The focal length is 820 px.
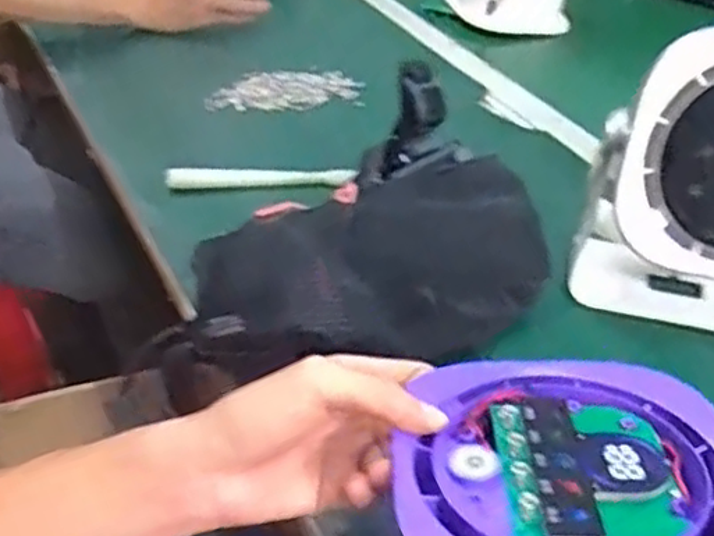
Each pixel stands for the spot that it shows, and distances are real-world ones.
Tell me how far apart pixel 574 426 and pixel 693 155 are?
0.234m

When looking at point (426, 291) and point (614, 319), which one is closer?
point (426, 291)

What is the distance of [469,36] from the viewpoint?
1.057m

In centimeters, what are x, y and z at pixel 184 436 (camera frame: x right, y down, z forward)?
(-7.7, 7.6, 35.3)

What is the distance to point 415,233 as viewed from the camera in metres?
0.531

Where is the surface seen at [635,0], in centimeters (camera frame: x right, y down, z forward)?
(35.4, -33.7, 112.3)

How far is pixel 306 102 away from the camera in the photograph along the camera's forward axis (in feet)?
2.724

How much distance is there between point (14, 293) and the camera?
1404 millimetres

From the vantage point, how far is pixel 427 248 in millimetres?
538

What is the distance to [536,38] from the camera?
3.440ft

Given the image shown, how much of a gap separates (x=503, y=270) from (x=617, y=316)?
0.301 feet

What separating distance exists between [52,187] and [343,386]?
77.7cm

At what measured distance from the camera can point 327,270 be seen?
0.463m

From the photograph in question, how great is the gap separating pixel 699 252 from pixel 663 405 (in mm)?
187

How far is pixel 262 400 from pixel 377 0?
2.743 feet

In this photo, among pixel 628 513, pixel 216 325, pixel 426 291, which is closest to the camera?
pixel 628 513

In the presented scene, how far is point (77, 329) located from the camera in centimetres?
145.9

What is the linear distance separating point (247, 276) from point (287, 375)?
136 mm

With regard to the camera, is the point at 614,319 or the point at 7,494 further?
the point at 614,319

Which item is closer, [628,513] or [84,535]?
[628,513]

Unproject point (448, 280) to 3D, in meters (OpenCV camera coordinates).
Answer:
(0.059, 0.010, 0.547)

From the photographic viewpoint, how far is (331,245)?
0.472m

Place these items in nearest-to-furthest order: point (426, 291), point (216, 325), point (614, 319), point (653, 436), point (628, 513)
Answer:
point (628, 513)
point (653, 436)
point (216, 325)
point (426, 291)
point (614, 319)
